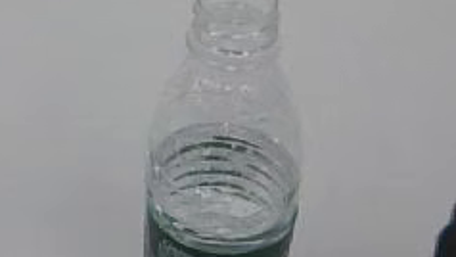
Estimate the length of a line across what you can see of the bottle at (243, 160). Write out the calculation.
Physical size ≈ 5.8 cm
Opposite edges: (150, 157), (300, 162)
Size in pixels = sqrt((300 - 150)^2 + (162 - 157)^2) = 150 px
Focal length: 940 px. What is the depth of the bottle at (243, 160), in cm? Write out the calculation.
Distance = focal length * physical size / size in pixels = 940 * 5.8 / 150 = 36.3 cm
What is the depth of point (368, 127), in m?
0.540
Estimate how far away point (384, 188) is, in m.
0.503
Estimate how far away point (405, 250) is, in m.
0.473
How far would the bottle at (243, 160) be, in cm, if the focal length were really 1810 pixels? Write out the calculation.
Distance = focal length * physical size / size in pixels = 1810 * 5.8 / 150 = 70.0 cm
